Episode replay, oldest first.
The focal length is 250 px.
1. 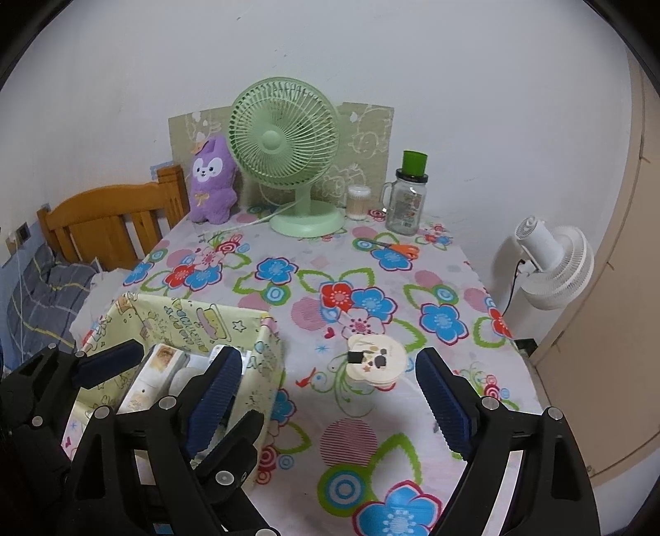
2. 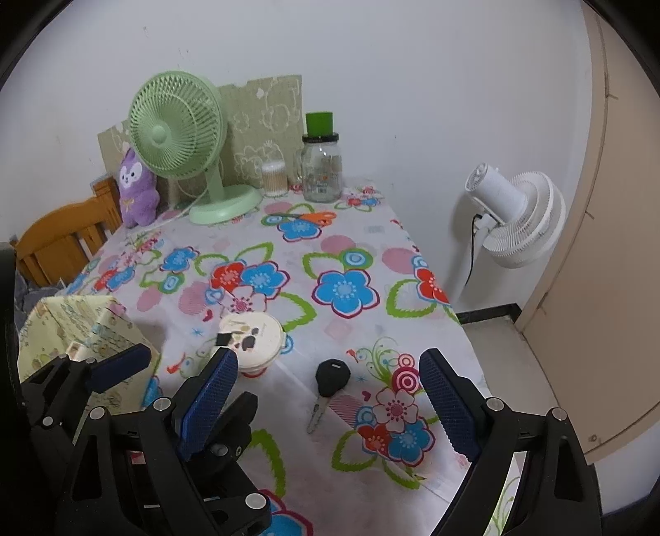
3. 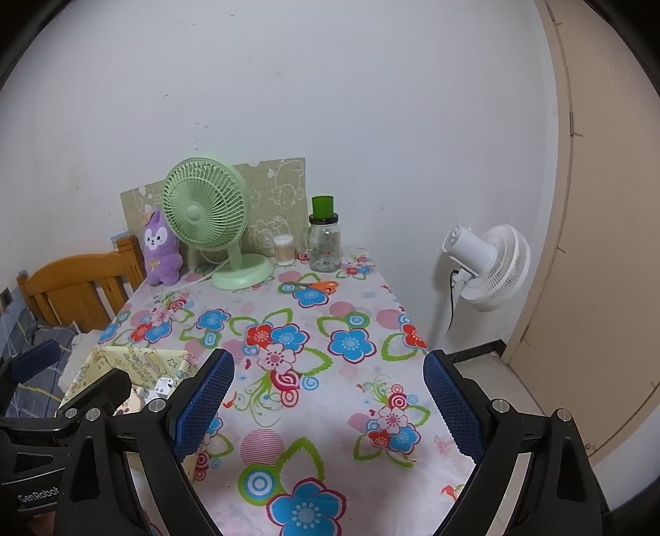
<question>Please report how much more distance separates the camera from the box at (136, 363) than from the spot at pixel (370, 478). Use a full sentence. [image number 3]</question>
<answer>The box at (136, 363) is more remote from the camera than the spot at pixel (370, 478) by 57 millimeters.</answer>
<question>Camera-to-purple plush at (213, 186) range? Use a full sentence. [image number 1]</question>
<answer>Judging by eye, the purple plush at (213, 186) is 521 millimeters from the camera.</answer>
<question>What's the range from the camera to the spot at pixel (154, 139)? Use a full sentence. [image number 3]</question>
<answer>The camera is separated from the spot at pixel (154, 139) by 510 millimeters.</answer>
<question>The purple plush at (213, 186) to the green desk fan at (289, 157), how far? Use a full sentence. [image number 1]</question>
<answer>The segment joining the purple plush at (213, 186) and the green desk fan at (289, 157) has a length of 248 millimeters.</answer>
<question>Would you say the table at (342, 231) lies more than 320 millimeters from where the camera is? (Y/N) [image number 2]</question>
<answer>Y</answer>
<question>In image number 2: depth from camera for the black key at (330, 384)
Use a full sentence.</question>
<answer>From where the picture was taken, the black key at (330, 384) is about 215 millimeters away.</answer>
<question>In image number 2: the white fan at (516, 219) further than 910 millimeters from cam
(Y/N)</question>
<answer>N</answer>
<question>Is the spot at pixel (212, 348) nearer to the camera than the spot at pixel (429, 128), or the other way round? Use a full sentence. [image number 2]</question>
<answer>The spot at pixel (429, 128) and the spot at pixel (212, 348) differ in depth, and the closer of them is the spot at pixel (212, 348).</answer>
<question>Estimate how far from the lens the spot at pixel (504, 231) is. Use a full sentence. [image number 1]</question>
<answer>Relative to the camera, the spot at pixel (504, 231) sits at a depth of 672 millimeters.</answer>
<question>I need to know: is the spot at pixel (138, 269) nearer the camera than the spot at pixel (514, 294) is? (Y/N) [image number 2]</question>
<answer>Y</answer>
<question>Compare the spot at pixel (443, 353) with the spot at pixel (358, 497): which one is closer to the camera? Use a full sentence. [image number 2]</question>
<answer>The spot at pixel (443, 353) and the spot at pixel (358, 497) differ in depth, and the closer of them is the spot at pixel (358, 497).</answer>
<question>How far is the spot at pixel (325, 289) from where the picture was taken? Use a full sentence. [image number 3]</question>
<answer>From the lens, the spot at pixel (325, 289) is about 570 millimeters away.</answer>
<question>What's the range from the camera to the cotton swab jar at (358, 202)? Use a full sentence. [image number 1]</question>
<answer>The image puts the cotton swab jar at (358, 202) at a depth of 573 millimeters.</answer>
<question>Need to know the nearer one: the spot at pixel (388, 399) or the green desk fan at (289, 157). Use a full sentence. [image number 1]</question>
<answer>From the camera's viewpoint, the closer of the spot at pixel (388, 399) and the green desk fan at (289, 157) is the spot at pixel (388, 399).</answer>
